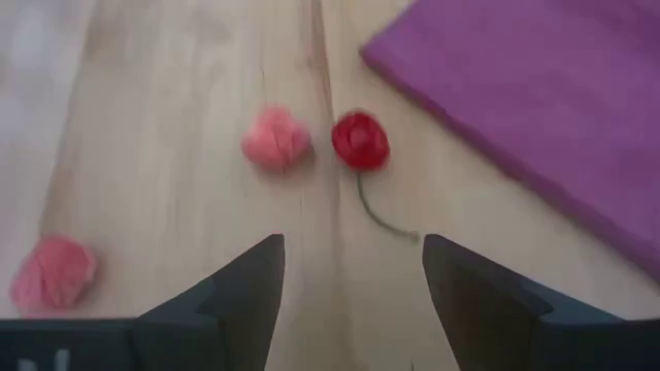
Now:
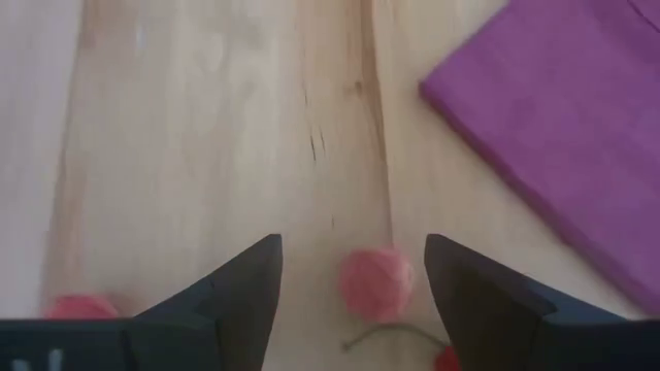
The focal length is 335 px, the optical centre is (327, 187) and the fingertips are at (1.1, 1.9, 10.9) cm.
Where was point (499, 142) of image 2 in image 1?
[432, 89]
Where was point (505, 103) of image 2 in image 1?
[437, 57]
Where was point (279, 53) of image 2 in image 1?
[242, 43]
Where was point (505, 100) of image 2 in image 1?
[437, 54]
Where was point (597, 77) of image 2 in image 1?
[523, 29]
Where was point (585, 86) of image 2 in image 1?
[512, 37]
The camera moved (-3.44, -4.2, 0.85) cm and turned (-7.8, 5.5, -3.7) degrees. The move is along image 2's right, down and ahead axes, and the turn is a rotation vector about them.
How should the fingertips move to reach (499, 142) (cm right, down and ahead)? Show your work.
In image 1: (432, 89)
Lens distortion: small
Without the rotation = (432, 89) rotated by (7.8, -5.5, 3.7) degrees = (409, 47)
Shift in y = 47 - 142 = -95 px
Pixels from centre = 47 - 187 = -140 px
Depth = (focal length * move down - pixels from centre * move ahead) / shift = (335 * (-4.2) - (-140) * 0.85) / (-95) = (-1407 - (-119)) / (-95) = -1288 / (-95) = 13.6 cm
Right of the camera = (x - centre x) * depth / focal length = (499 - 327) * 13.6 / 335 = 7.0 cm
Down from the camera = (y - centre y) * depth / focal length = (142 - 187) * 13.6 / 335 = -1.8 cm
Offset = (right, down, depth) - fingertips = (7.0, -1.8, 13.6) - (1.1, 1.9, 10.9) = (5.9, -3.7, 2.7) cm
Would the fingertips close on that exact spot? no
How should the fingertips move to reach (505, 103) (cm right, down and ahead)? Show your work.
In image 1: (437, 57)
Lens distortion: small
Without the rotation = (437, 57) rotated by (7.8, -5.5, 3.7) degrees = (418, 13)
Shift in y = 13 - 103 = -90 px
Pixels from centre = 13 - 187 = -174 px
Depth = (focal length * move down - pixels from centre * move ahead) / shift = (335 * (-4.2) - (-174) * 0.85) / (-90) = (-1407 - (-147.9)) / (-90) = -1259.1 / (-90) = 14.0 cm
Right of the camera ≈ 7.6 cm
Down from the camera ≈ -3.5 cm
Offset = (right, down, depth) - fingertips = (7.6, -3.5, 14.0) - (1.1, 1.9, 10.9) = (6.5, -5.4, 3.1) cm
Would the fingertips close on that exact spot? no
